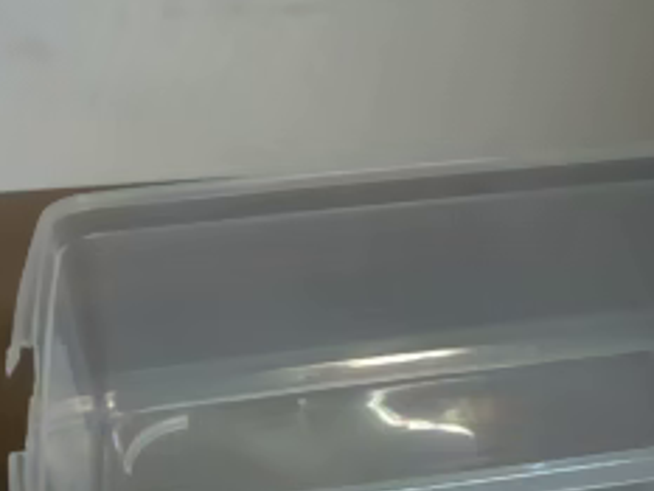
Checking: how far is pixel column 158, row 340 from pixel column 144, row 245, in centimeters? Roughly is fine. Leave out the unit.

5

Pixel column 144, row 245: less than 15 cm from camera? (Y/N)

N

Work out how far pixel column 517, row 315 is from the camera's viewpoint. Give it in centimeters. Roughly is fine. Leave out the unit.

42

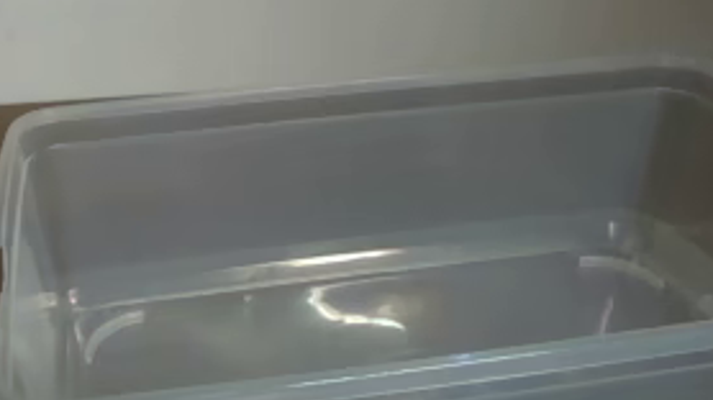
Checking: how far is pixel column 503, row 355 from pixel column 434, row 65, in centimeters? Roughly is fine. Leave out the unit.

47

Pixel column 598, row 285: less than 90 cm from camera? (Y/N)

Y

Work out how far pixel column 524, row 173 is from the camera's viewpoint. Give it in centimeters. Roughly is fine. Leave out the unit.

43

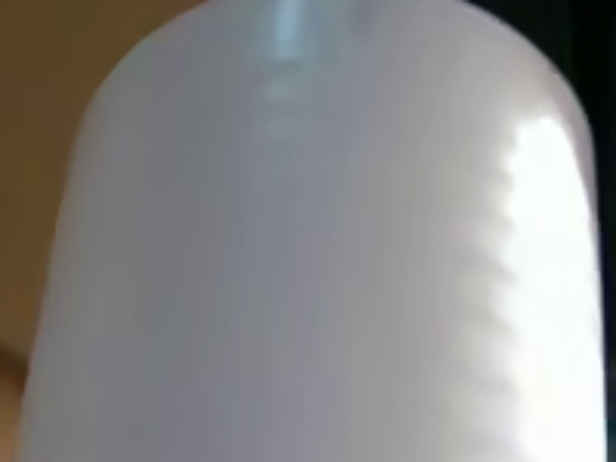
Checking: how far is pixel column 491, row 291 from pixel column 423, row 130, in centimeters? Roughly is fine. Leave out the unit.

2

Pixel column 423, row 130: less than 15 cm from camera? (Y/N)

Y

Work out how far pixel column 506, row 35 is from the camera's viewpoint. Give it in centimeters. Roughly is fine. Leave out the unit.

12

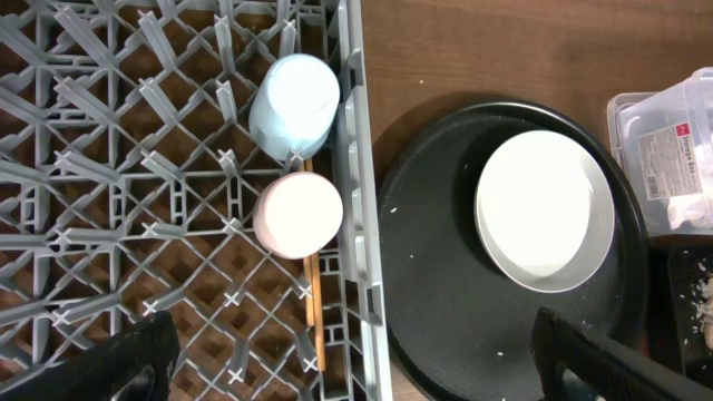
Checking: how far is pixel column 618, row 320 from pixel column 604, row 280, in centimeters? Roughly is fine. Leave out the unit.

5

Pixel column 155, row 310: less than 10 cm from camera? (Y/N)

N

Work out how far pixel column 618, row 320 is from the camera's viewpoint. Give it in centimeters. Roughly is fine. Leave out the unit.

44

